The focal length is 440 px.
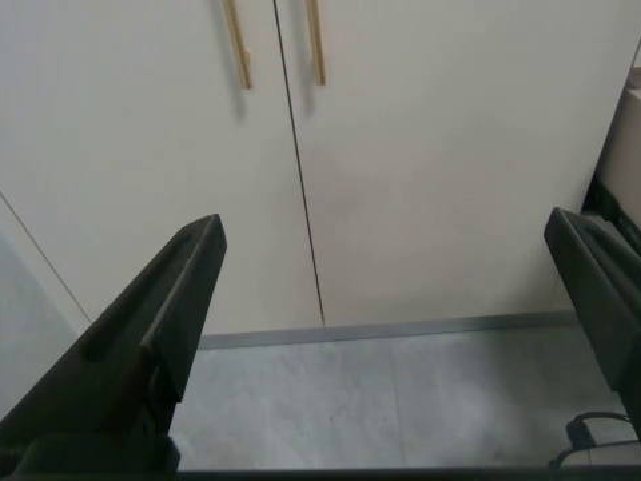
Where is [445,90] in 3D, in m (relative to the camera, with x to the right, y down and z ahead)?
(0.144, -0.173, 0.491)

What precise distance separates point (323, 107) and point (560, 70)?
0.27 m

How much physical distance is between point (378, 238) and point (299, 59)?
27.3 centimetres

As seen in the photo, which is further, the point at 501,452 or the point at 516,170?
the point at 501,452

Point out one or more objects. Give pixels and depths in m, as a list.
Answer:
- grey floor [370,400]: 0.765 m
- cupboard doors [437,159]: 0.550 m

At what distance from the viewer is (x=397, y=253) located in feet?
2.15

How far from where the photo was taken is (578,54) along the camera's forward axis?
1.520 ft

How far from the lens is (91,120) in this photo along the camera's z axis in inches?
20.35

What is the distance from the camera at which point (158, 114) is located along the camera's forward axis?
20.09 inches

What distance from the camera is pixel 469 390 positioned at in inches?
29.82

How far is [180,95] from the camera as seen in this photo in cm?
49.6

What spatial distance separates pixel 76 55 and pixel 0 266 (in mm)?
321

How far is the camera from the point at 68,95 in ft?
1.63

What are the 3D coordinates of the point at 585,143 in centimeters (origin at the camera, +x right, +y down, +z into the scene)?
(34.2, -12.5, 53.4)

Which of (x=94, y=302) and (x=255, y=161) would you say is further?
(x=94, y=302)

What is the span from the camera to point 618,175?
1.746 feet

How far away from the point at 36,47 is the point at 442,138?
44.9cm

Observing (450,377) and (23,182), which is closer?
(23,182)
